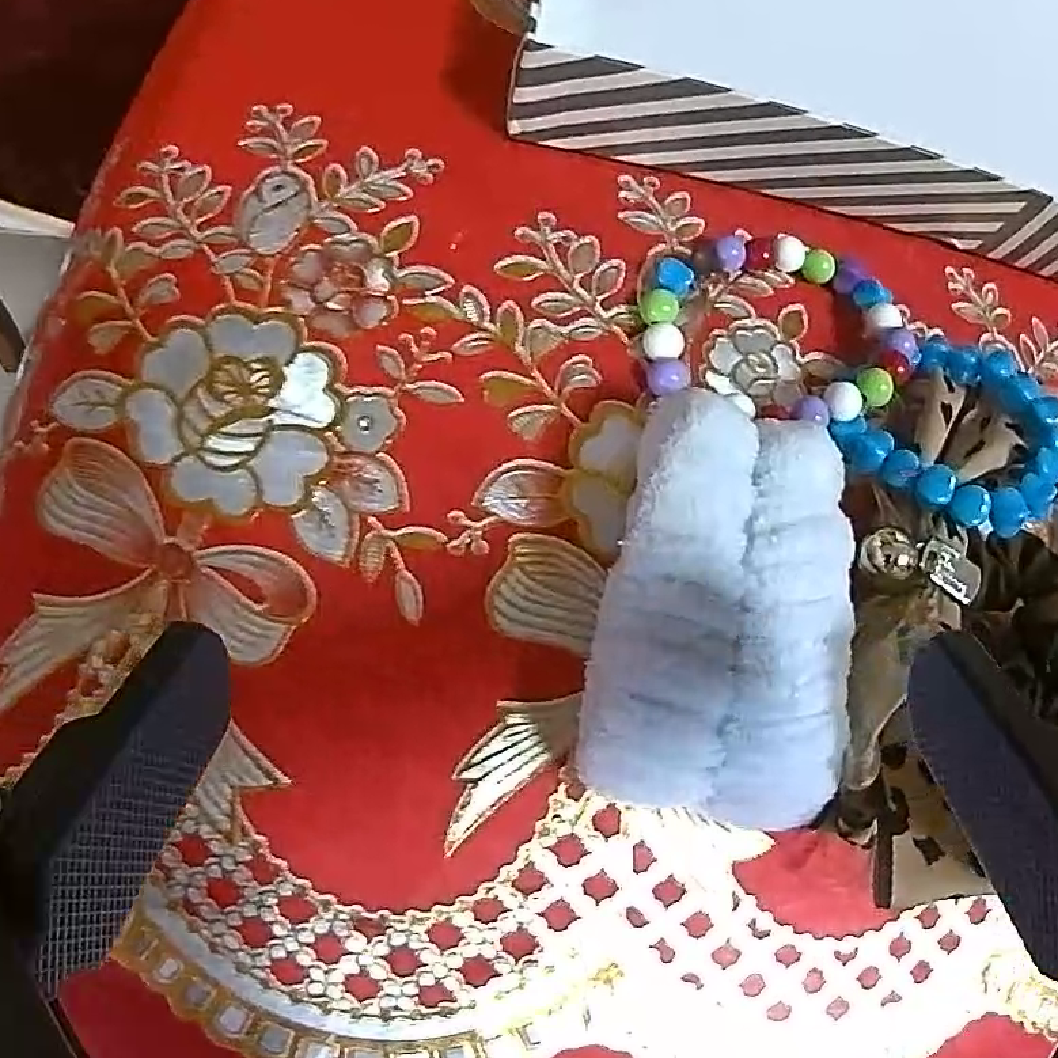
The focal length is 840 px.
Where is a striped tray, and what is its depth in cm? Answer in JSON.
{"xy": [628, 112], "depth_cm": 20.1}
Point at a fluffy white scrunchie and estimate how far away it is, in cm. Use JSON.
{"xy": [717, 668], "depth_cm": 14.0}
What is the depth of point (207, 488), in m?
0.168
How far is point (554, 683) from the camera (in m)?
0.168
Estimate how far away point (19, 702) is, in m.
0.142
